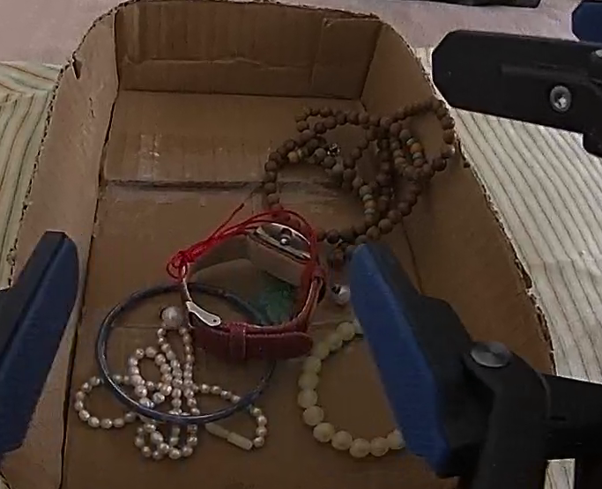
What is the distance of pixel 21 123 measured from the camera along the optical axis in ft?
0.91

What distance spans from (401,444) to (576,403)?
12.9 centimetres

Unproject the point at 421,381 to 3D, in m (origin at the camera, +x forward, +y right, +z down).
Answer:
(0.085, 0.020, 0.023)

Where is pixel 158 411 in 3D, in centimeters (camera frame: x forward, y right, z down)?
(18.6, -4.8, 6.2)

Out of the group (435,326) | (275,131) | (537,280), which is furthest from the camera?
(275,131)

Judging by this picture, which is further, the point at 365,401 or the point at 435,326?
the point at 365,401

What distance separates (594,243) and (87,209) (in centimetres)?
27.4

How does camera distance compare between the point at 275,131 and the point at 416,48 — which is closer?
the point at 275,131

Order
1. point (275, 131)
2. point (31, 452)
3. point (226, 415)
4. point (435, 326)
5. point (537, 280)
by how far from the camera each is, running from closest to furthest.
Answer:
point (435, 326) < point (31, 452) < point (226, 415) < point (537, 280) < point (275, 131)

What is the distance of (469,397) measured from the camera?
0.263 feet

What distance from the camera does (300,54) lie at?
0.31 meters

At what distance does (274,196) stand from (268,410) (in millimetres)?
108

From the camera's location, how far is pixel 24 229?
0.17 m

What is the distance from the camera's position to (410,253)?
0.871 ft

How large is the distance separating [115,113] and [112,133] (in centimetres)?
1.8

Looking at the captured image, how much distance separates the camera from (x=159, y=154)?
0.27 metres

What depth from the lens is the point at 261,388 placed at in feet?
0.67

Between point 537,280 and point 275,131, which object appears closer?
point 537,280

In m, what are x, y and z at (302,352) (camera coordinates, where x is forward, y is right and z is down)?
(0.211, 0.002, 0.043)

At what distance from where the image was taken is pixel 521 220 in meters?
0.29

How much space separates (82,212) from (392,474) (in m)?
0.17

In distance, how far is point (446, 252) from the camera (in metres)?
0.24
